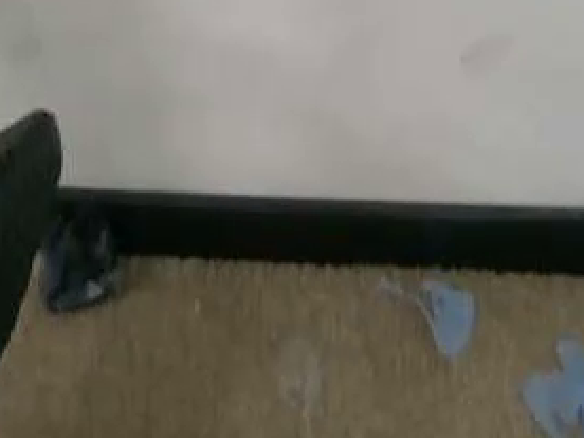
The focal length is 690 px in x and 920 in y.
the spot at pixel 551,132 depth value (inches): 20.1
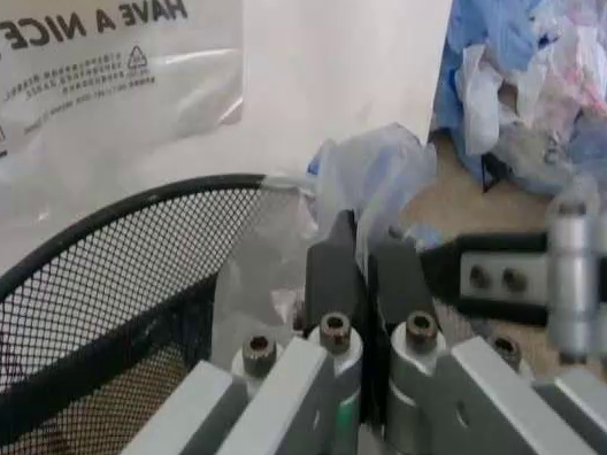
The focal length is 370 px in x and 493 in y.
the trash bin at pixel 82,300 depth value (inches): 15.8
